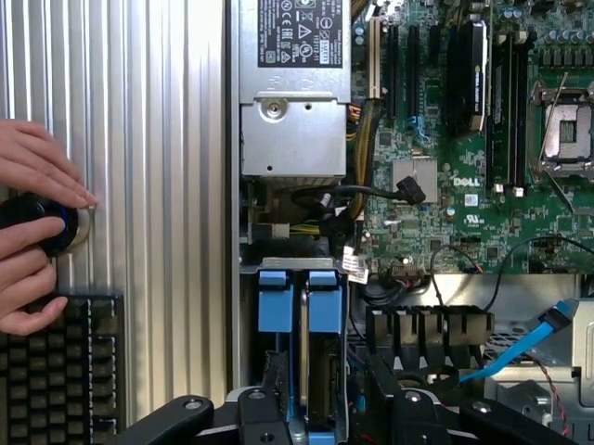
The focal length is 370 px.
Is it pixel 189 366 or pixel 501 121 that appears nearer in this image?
pixel 501 121

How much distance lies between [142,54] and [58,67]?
90 millimetres

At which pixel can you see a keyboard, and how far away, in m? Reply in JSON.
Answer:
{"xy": [57, 370], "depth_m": 0.360}

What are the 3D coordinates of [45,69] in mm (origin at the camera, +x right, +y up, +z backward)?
(-266, 167, -384)

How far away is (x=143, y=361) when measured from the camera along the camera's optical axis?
0.39 m

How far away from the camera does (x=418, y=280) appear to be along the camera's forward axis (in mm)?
382

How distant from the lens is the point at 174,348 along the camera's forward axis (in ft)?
1.29

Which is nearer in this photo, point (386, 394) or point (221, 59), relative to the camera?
point (386, 394)

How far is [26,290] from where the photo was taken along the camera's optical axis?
32.3 centimetres

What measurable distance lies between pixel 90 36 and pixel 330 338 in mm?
393

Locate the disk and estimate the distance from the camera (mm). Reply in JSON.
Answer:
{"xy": [320, 378], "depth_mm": 239}

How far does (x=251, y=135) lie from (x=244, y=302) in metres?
0.11

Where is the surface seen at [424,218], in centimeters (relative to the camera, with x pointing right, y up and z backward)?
(13.0, 0.9, -36.9)

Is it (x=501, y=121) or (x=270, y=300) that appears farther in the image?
(x=501, y=121)

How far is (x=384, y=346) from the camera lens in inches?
11.63

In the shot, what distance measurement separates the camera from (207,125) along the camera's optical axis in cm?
38.6

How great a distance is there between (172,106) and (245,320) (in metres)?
0.26

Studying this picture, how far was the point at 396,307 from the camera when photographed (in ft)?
1.05

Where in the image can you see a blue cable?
(525,343)

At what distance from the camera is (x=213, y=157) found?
1.271 ft
